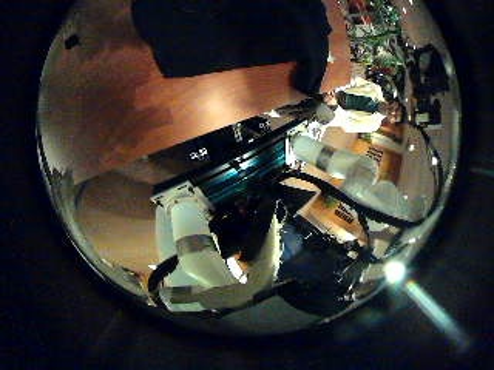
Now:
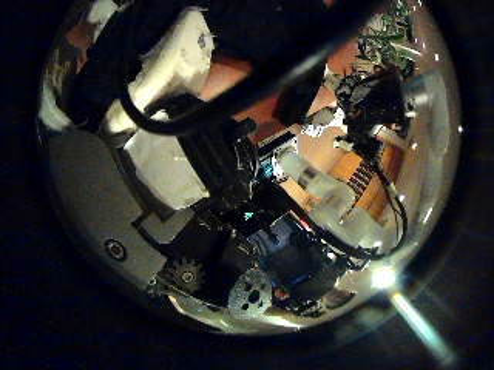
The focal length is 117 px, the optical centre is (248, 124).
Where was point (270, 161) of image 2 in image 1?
[284, 145]
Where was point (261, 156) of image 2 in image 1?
[276, 137]
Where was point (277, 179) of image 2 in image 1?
[289, 171]
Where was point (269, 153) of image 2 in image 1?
[282, 135]
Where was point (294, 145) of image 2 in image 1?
[305, 131]
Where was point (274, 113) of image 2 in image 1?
[291, 81]
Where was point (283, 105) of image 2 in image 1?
[298, 76]
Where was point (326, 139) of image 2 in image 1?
hidden
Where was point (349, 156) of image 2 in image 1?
hidden
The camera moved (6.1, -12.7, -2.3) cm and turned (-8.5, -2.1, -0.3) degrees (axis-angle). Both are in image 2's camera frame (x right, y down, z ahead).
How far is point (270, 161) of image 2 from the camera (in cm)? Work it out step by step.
Same point in image 1: (284, 145)
Lens distortion: small
With the camera's turn undone = (284, 145) rotated by (8.5, 2.1, 0.3) degrees = (288, 128)
Shift in y = 128 - 161 = -33 px
Pixels from centre = 128 - 124 = 4 px
Depth = (focal length * move down - pixels from centre * move ahead) / shift = (117 * (-12.7) - 4 * (-2.3)) / (-33) = (-1485.9 - (-9.2)) / (-33) = -1476.7 / (-33) = 44.7 cm
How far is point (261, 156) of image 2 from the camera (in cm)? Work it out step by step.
Same point in image 1: (276, 137)
Lens distortion: small
With the camera's turn undone = (276, 137) rotated by (8.5, 2.1, 0.3) degrees = (280, 120)
Shift in y = 120 - 156 = -36 px
Pixels from centre = 120 - 124 = -4 px
Depth = (focal length * move down - pixels from centre * move ahead) / shift = (117 * (-12.7) - (-4) * (-2.3)) / (-36) = (-1485.9 - 9.2) / (-36) = -1495.1 / (-36) = 41.5 cm
